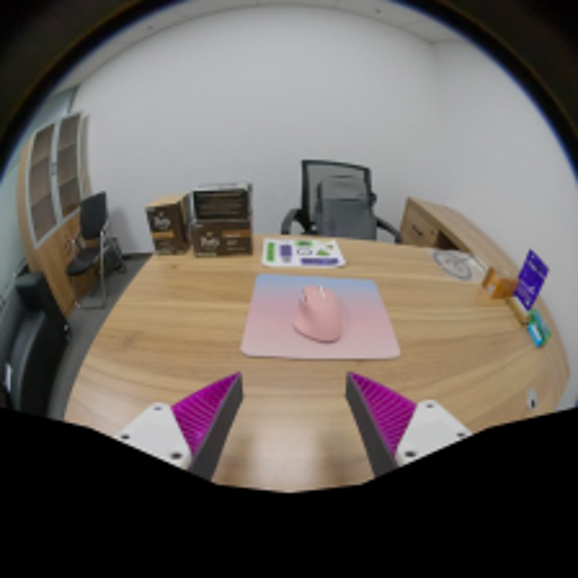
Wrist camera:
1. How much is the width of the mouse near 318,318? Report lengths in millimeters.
Measured across, the mouse near 318,318 comes to 78 mm.
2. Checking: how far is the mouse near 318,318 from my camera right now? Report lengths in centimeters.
The camera is separated from the mouse near 318,318 by 35.6 cm.
